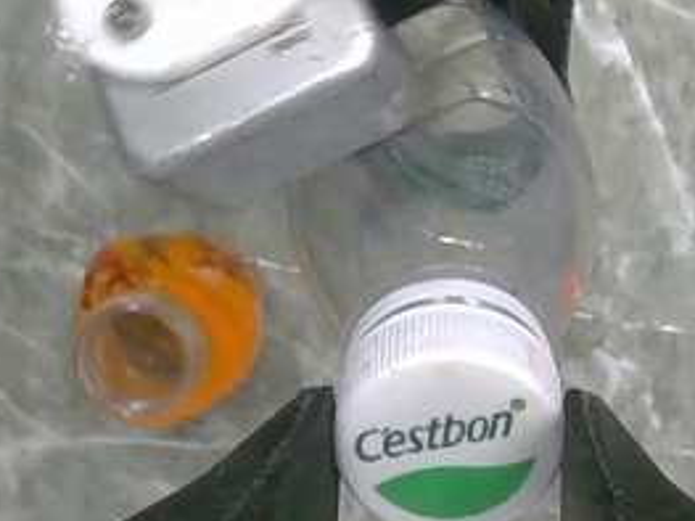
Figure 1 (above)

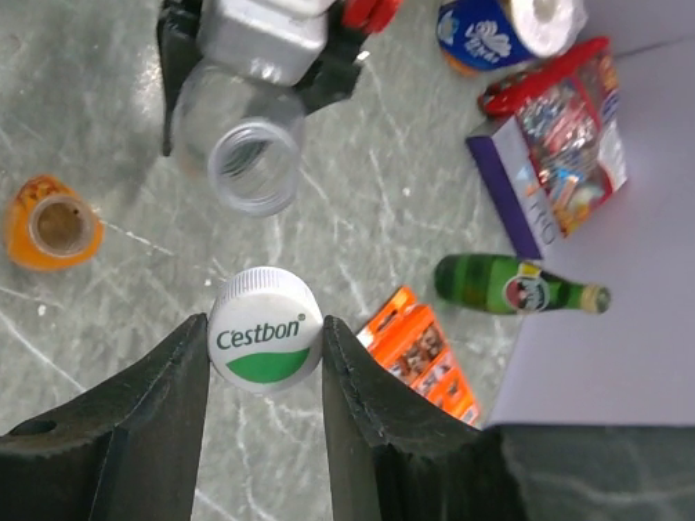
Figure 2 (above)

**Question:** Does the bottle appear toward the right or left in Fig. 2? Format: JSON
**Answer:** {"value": "right"}

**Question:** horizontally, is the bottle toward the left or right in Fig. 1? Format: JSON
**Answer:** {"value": "left"}

